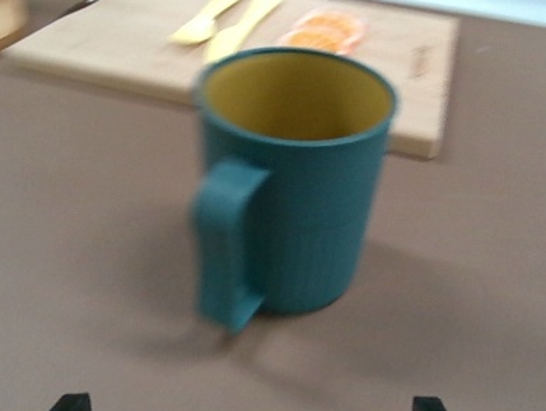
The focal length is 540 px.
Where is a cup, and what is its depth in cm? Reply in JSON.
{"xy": [291, 180], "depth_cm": 20.3}
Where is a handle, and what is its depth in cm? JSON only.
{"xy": [233, 241], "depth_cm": 20.0}
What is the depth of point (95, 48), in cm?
42.6
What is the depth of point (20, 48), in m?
0.414
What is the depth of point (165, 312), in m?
0.248
